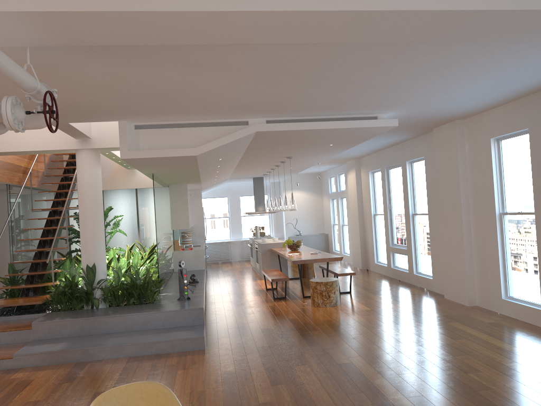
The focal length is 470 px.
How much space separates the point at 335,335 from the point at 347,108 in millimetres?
2727

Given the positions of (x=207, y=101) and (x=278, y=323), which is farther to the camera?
(x=278, y=323)

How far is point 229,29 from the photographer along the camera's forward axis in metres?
2.75

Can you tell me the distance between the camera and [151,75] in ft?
12.5

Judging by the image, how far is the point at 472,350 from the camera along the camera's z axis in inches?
188

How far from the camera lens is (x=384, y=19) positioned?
9.03 feet

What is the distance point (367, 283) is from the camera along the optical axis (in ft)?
30.6

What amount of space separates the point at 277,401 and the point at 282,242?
702cm

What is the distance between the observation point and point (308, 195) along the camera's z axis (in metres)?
15.3

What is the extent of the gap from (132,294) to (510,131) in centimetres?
539

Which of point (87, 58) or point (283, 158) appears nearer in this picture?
point (87, 58)

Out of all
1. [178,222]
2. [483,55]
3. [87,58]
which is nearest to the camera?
[87,58]

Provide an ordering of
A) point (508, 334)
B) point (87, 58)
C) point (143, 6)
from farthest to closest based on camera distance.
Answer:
point (508, 334) > point (87, 58) > point (143, 6)

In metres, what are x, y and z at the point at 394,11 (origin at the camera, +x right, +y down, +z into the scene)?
(0.70, -1.08, 2.65)

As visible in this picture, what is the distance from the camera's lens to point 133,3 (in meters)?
2.43

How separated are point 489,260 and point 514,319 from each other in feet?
2.82

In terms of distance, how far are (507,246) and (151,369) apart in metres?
4.66

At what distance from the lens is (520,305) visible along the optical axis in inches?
229

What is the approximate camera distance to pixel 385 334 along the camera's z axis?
5565 mm

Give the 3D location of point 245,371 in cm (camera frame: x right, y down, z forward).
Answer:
(-25, 165, 459)

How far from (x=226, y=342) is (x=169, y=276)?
12.6 ft

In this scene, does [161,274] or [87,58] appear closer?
[87,58]

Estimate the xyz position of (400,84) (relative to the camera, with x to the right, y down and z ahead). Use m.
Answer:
(1.27, -1.16, 4.58)
